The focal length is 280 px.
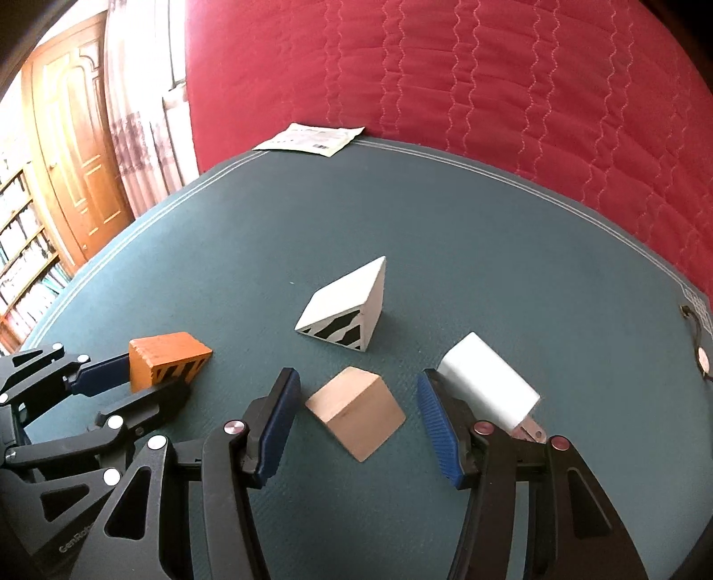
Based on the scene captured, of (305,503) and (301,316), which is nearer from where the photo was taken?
(305,503)

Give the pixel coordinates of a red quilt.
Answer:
[490,80]

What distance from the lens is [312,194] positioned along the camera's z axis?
24.4 centimetres

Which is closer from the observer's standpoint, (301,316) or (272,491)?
(272,491)

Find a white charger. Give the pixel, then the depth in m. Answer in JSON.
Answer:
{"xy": [488, 386], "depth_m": 0.092}

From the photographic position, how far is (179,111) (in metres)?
1.185

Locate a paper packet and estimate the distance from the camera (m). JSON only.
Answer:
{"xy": [312, 138], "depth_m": 0.346}

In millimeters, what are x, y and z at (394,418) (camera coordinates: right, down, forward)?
(16, 50, 110)

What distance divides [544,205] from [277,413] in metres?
0.312

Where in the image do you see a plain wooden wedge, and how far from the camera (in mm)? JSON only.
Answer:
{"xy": [356, 412], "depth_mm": 100}

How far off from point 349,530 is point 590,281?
0.780 ft

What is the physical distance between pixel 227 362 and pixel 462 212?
0.215 metres

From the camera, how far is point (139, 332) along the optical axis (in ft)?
0.481

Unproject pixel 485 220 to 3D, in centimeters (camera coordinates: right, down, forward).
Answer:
(11.1, -7.0, 21.3)

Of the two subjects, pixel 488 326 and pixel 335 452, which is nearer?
pixel 335 452

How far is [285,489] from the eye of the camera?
0.308ft

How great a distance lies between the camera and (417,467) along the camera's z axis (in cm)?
10.0

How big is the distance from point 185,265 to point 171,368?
0.361ft

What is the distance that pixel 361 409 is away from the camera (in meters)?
0.101

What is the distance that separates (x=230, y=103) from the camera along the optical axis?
439 mm

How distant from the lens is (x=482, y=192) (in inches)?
9.71
